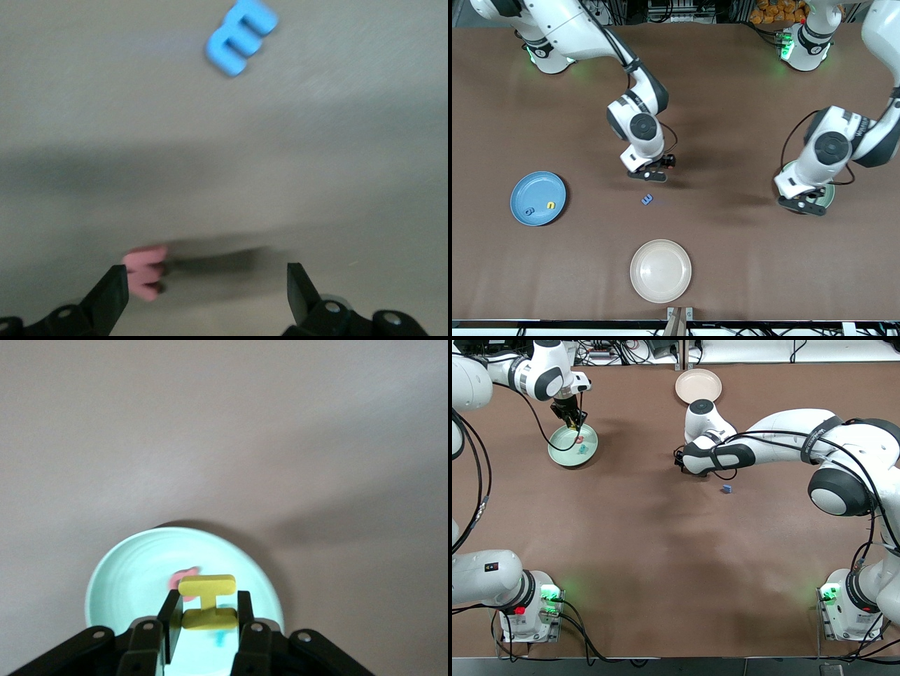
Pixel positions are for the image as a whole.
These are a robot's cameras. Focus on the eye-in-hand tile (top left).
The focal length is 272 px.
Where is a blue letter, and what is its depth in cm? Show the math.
Position in the image: (241, 37)
Edge pixels: (223, 21), (258, 48)
Span in the image = √((258 − 223)² + (48 − 21)²) = 44 px
Actual span ≈ 2.4 cm
Depth = focal length × actual span / span in the image = 272 × 2.4 / 44 = 14.8 cm
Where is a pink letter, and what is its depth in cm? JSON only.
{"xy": [146, 270], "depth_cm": 17.0}
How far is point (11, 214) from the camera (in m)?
0.17
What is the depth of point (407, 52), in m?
0.15
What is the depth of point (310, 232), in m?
0.17
